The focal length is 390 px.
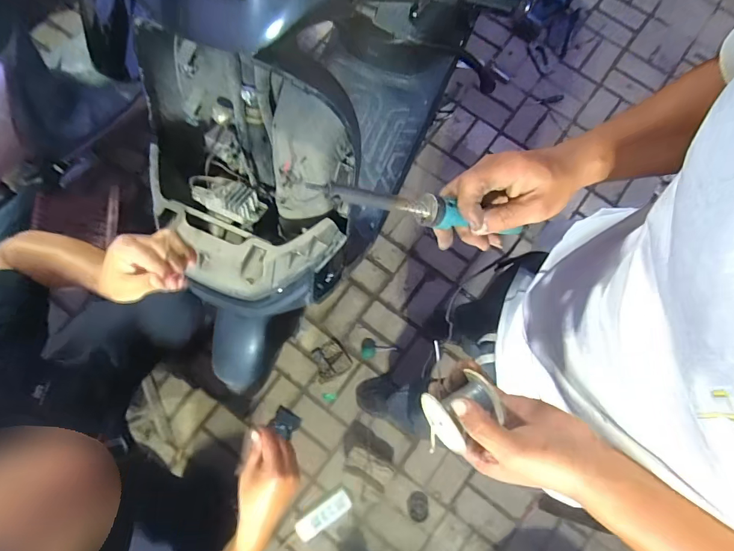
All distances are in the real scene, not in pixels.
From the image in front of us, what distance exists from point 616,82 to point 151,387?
1953mm

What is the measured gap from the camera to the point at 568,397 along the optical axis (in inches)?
14.25

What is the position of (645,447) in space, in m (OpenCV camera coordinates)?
(0.214, 0.132, 0.303)

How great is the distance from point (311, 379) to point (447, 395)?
100.2 centimetres

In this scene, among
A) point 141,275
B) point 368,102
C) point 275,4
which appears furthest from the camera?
point 368,102

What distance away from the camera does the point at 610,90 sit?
145.4 cm

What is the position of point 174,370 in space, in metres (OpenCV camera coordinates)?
(-0.619, 0.307, 1.268)

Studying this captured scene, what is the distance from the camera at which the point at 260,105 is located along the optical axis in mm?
564

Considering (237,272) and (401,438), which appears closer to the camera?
(237,272)

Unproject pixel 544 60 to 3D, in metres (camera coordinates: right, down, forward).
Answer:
(0.656, -0.797, 1.459)

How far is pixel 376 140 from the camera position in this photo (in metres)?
1.065

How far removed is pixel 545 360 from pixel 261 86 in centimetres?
49.6

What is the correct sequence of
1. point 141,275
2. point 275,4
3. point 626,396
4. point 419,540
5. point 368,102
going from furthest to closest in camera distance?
1. point 419,540
2. point 368,102
3. point 141,275
4. point 275,4
5. point 626,396

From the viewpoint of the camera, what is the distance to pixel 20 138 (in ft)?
3.454

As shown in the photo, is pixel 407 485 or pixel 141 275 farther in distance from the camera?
pixel 407 485

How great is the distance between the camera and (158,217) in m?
0.642

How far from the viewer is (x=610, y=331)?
0.343 meters

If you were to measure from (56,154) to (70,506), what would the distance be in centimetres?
107.7

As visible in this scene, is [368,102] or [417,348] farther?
[417,348]

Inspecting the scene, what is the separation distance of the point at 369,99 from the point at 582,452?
3.298ft

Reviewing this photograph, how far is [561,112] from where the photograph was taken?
1449 millimetres

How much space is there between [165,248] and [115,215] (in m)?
0.761

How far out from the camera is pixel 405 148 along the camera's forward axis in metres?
1.097
